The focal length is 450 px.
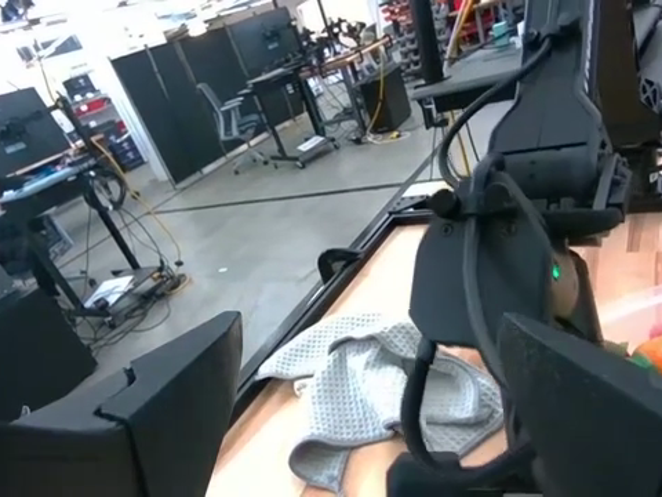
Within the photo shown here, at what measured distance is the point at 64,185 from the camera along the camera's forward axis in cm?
286.8

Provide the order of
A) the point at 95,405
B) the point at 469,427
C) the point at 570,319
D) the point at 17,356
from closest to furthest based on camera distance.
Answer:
1. the point at 95,405
2. the point at 570,319
3. the point at 469,427
4. the point at 17,356

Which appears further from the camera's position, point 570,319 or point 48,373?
point 48,373

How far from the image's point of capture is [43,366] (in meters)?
2.292

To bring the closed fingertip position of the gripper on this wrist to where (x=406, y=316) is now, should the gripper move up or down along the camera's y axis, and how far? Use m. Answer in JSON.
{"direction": "down", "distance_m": 0.073}

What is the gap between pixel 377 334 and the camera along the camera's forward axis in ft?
1.930

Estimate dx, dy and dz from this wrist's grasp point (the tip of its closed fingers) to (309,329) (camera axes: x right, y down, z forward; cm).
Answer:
(-4.3, 10.6, 58.5)

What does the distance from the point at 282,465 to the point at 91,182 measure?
307.3cm

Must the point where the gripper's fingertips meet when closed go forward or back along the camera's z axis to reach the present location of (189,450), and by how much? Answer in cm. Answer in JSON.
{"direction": "back", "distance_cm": 3.3}

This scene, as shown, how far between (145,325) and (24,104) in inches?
60.94

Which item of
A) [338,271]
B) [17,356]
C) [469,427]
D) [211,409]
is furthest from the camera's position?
[17,356]

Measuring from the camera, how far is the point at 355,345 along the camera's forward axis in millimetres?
612

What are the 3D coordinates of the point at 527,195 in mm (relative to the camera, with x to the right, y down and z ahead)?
(120, -32, 272)

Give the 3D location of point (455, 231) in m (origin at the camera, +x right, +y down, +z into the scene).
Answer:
(0.065, -0.009, 0.233)

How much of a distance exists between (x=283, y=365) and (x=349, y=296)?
230 millimetres

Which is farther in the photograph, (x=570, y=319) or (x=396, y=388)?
(x=396, y=388)

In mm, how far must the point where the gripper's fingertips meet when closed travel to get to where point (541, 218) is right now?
162

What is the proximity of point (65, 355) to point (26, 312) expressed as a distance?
30.5cm

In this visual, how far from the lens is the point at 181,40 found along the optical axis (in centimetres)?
547.3

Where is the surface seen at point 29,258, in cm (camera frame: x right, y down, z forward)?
(-194.3, 6.7, 285.1)

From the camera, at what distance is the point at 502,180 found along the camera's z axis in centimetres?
23.2

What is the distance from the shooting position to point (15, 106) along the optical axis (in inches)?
105.65

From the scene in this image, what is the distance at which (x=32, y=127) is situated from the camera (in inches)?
108.00

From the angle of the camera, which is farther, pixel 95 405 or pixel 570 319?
pixel 570 319

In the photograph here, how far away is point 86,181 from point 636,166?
3172 mm

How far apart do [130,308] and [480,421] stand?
291.7 cm

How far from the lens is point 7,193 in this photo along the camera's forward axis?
2.662m
